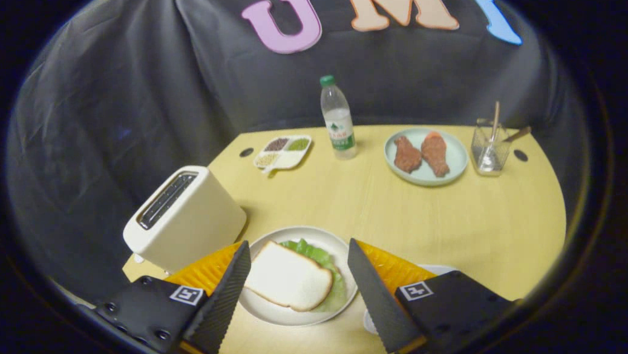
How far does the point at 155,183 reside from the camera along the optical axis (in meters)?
0.651

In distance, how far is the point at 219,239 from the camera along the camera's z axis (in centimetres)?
32.4

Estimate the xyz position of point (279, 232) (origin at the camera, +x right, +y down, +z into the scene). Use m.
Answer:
(-0.061, 0.114, 0.338)

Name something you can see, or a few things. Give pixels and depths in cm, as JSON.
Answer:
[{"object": "white plate", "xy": [278, 310], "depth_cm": 22.6}, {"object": "bread slice", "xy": [287, 276], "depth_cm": 25.9}]

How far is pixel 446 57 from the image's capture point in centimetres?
37.8

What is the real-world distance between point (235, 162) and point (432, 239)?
611 millimetres

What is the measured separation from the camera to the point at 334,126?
17.03 inches

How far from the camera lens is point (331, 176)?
46.6 centimetres

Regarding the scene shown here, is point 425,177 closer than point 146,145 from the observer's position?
Yes

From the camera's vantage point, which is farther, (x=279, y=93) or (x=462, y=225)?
(x=279, y=93)

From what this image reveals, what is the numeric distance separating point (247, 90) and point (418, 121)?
0.680m

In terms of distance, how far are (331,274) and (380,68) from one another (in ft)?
2.056

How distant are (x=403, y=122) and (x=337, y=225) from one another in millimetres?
501

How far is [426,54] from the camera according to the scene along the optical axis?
405 mm

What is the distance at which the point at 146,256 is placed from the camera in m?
0.192

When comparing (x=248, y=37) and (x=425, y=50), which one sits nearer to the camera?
(x=425, y=50)

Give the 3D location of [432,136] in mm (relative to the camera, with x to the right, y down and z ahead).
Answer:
(309, -117, 439)

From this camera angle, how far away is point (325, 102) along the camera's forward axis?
1.321 feet
